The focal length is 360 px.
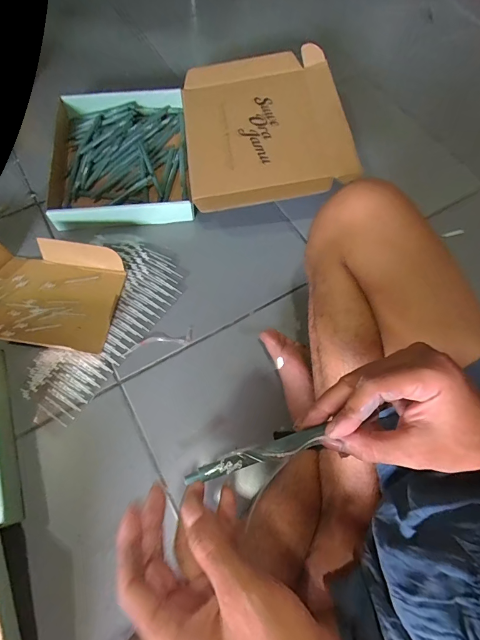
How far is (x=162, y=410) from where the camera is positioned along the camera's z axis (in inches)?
21.08

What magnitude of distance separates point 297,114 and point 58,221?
0.470 metres

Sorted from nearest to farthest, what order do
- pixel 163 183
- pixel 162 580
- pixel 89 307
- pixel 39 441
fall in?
pixel 162 580 < pixel 39 441 < pixel 89 307 < pixel 163 183

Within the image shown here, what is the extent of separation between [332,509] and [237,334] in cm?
27.4

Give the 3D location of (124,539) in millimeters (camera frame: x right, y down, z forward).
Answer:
(-72, 137, 225)

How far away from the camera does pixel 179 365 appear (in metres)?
0.558

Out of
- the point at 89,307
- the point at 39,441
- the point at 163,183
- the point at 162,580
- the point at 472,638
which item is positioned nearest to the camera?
the point at 162,580

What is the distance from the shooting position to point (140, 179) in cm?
68.7

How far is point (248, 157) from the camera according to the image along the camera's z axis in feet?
2.136

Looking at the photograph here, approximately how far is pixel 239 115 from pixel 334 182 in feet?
0.768

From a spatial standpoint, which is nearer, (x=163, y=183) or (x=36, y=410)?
(x=36, y=410)

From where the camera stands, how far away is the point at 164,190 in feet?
2.243

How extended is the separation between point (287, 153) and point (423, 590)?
0.654m

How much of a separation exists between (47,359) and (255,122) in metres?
0.557

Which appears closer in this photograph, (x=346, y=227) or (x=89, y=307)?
(x=346, y=227)

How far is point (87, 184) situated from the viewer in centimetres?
68.8

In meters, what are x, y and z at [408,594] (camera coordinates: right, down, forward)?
(0.150, 0.243, 0.318)

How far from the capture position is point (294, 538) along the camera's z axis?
398mm

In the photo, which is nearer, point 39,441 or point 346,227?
point 346,227

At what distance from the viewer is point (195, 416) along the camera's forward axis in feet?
1.749

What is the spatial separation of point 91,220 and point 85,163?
14.1cm

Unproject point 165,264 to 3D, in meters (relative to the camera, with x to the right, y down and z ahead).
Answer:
(-0.133, -0.100, 0.638)

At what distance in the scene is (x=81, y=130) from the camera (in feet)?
2.328
